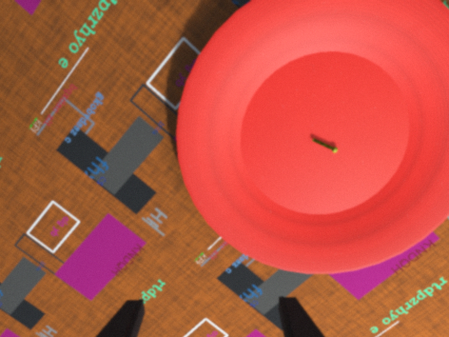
* **closer to TCP (the plate at column 344, row 97/the bolt):** The bolt.
* **the spot at column 289, row 284 distance to camera:** 310 mm.
* **fingertip-to-spot at column 90, row 106 distance:** 185 mm.
